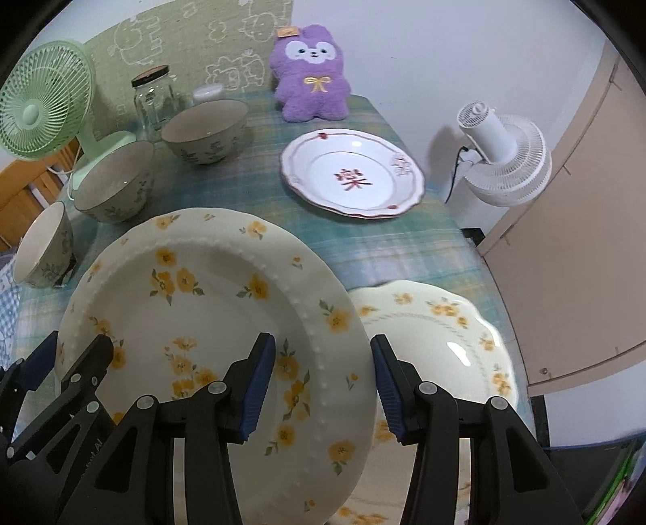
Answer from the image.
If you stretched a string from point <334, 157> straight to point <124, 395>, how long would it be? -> As the crow flies, point <334, 157> to point <124, 395> is 34.3 centimeters.
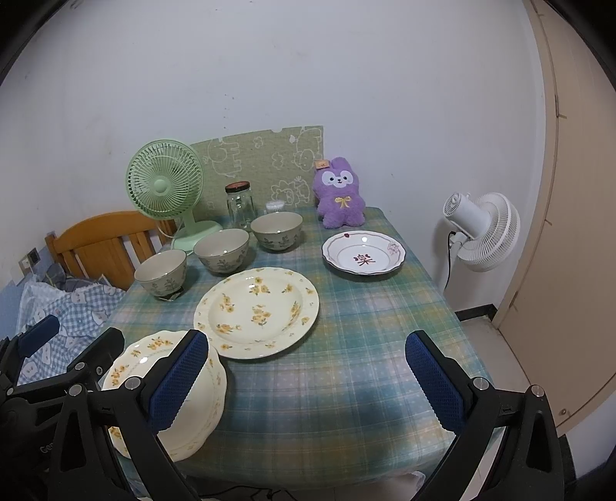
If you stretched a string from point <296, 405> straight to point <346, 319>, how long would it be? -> As the crow flies, point <296, 405> to point <346, 319> is 16.1 centimeters.
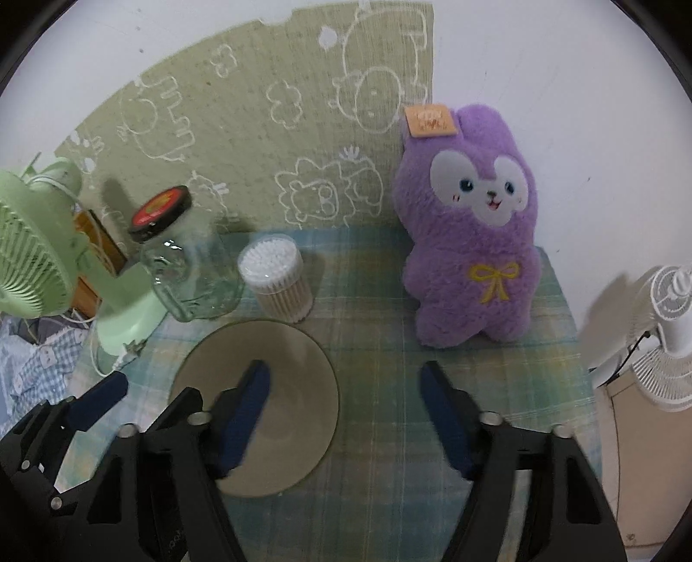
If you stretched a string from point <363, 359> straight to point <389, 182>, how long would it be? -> As the crow flies, point <363, 359> to point <389, 182> is 19.0 centimeters.
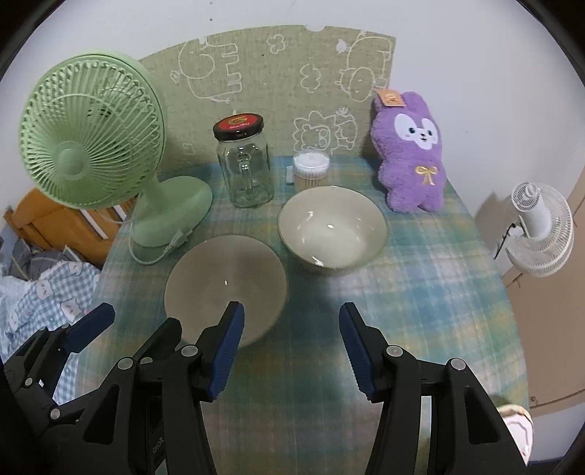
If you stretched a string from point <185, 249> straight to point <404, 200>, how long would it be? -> As the crow flies, point <185, 249> to point <404, 200> is 35.2 centimeters.
